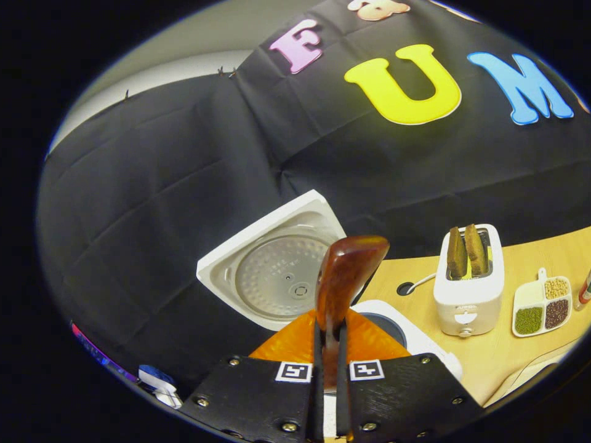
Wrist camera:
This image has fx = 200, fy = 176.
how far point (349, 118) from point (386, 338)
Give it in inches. approx 28.3 inches
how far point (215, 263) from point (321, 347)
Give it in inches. approx 8.9 inches
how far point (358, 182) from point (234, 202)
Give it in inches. approx 23.8 inches
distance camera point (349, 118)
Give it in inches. It's roughly 23.4 inches from the lens.
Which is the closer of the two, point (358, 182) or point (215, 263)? I'd say point (215, 263).
